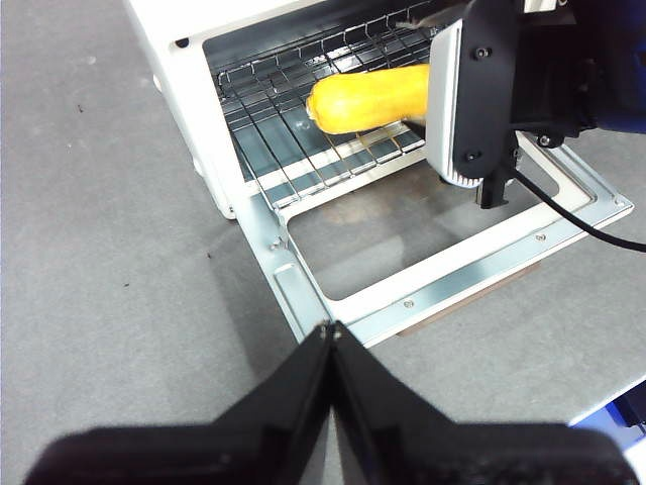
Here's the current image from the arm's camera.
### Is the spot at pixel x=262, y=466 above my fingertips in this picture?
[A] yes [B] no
B

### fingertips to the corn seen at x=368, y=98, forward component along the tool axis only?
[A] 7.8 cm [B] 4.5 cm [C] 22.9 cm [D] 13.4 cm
C

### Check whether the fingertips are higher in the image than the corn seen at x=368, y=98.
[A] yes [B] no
B

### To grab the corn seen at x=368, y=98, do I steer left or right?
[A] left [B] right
B

